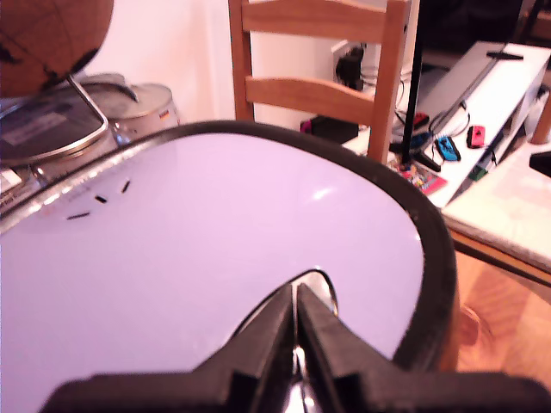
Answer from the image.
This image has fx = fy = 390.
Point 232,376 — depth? around 2.3 inches
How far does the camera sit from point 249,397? around 2.6 inches
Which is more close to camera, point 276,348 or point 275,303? point 276,348
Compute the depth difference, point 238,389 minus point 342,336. around -1.3 inches
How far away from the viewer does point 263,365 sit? around 3.2 inches
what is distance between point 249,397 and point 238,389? around 0.3 inches
